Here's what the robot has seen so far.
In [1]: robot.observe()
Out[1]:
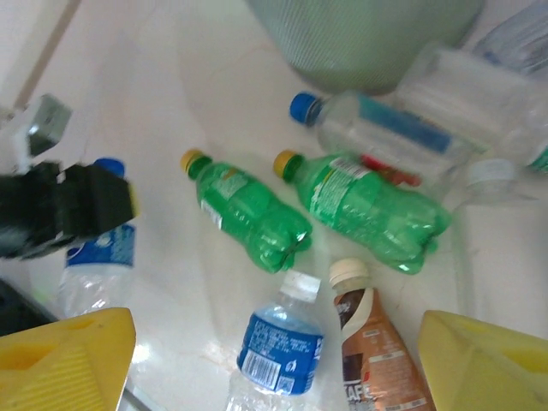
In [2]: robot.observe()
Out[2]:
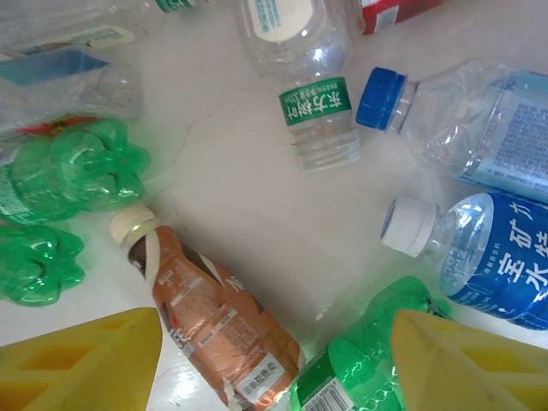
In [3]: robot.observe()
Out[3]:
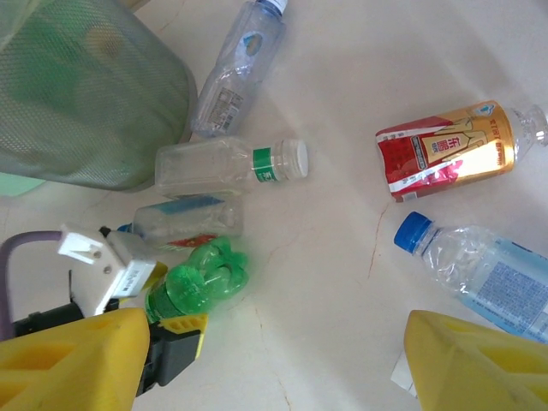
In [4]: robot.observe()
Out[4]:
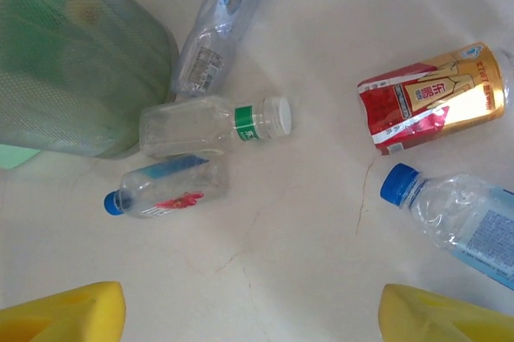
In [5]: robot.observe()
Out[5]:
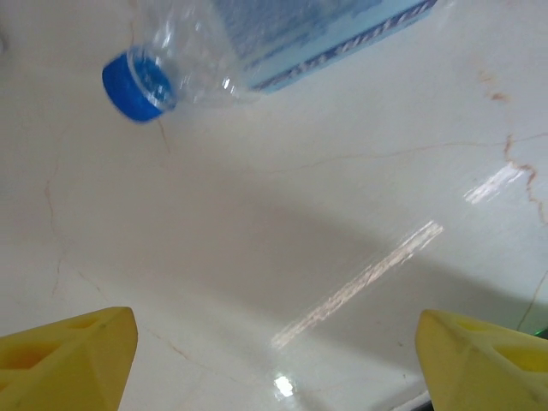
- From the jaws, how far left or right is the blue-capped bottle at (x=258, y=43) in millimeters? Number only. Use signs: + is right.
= -7
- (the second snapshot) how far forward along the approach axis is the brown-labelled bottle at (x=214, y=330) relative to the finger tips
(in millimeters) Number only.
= 78
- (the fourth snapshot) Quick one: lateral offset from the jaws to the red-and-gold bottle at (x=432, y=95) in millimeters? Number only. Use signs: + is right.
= 128
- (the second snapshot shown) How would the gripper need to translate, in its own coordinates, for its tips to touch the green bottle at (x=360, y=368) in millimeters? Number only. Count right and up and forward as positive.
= [47, -93, 58]
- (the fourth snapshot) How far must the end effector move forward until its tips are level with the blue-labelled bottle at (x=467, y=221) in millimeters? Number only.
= 118
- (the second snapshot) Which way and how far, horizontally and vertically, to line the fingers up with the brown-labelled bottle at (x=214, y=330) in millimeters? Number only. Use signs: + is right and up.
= [-37, -86]
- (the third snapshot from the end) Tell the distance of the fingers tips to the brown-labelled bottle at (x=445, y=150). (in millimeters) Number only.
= 213
